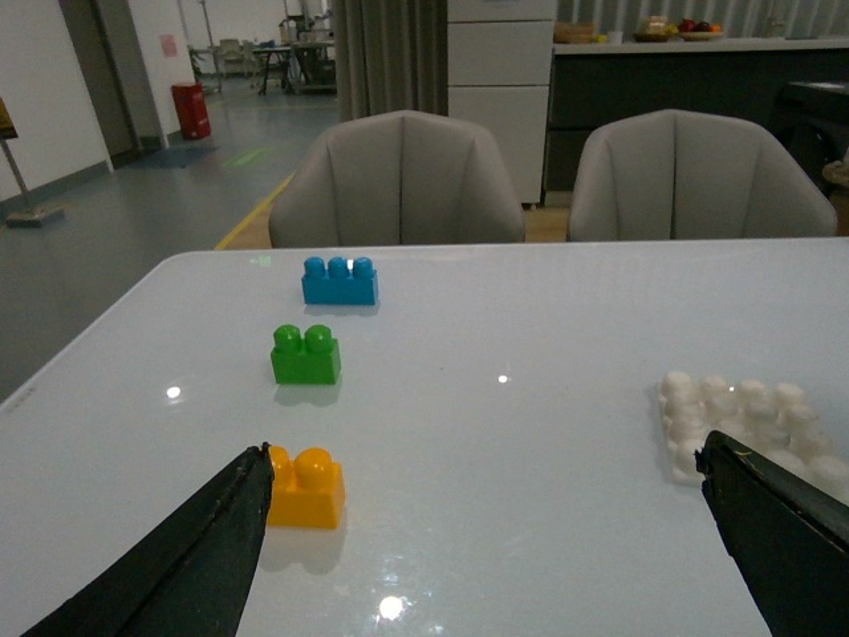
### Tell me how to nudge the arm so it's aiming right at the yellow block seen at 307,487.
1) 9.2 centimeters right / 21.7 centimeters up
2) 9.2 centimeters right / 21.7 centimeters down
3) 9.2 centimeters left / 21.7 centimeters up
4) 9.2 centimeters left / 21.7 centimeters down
4

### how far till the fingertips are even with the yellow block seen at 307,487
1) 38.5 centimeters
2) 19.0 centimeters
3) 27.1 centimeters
2

